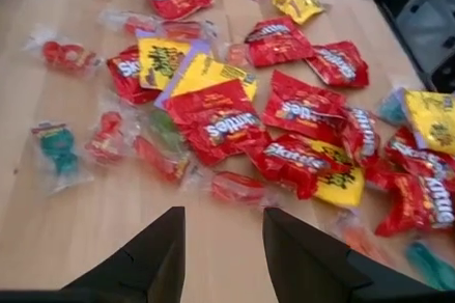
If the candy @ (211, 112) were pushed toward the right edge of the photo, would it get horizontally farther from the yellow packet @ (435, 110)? no
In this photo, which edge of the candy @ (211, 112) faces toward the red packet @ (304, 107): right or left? right
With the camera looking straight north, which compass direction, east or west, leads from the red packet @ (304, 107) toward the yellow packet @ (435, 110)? east
